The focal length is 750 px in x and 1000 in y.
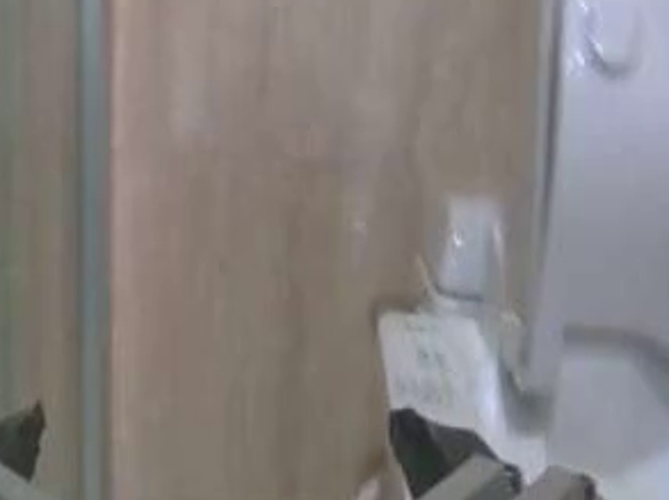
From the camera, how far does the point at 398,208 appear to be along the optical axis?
0.93 m

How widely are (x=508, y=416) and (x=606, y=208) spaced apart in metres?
0.14

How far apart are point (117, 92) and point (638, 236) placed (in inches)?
23.38

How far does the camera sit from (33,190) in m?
0.76

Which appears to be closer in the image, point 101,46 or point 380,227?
point 101,46

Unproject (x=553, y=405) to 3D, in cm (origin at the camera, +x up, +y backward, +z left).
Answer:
(-8.7, -60.7, -15.9)

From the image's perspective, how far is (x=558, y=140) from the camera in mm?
552

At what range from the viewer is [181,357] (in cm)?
93.7

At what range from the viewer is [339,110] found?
2.980 ft

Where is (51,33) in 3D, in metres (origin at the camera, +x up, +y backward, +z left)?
(0.179, -0.770, 0.311)

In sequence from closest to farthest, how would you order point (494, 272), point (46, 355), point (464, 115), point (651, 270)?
point (651, 270) → point (494, 272) → point (46, 355) → point (464, 115)

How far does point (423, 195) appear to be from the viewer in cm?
93.2

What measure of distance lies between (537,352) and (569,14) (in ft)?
0.60

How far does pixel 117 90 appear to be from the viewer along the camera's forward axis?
0.89 meters

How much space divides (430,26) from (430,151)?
0.11 m

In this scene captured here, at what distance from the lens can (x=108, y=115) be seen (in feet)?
2.92

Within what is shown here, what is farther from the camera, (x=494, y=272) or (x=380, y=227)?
(x=380, y=227)

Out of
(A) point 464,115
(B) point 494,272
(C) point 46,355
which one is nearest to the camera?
(B) point 494,272

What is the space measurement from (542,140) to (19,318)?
51.8cm

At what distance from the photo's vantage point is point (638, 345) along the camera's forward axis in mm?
595

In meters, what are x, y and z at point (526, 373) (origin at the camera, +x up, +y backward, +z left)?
(-0.068, -0.595, -0.137)

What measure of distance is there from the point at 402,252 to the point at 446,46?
0.19 metres
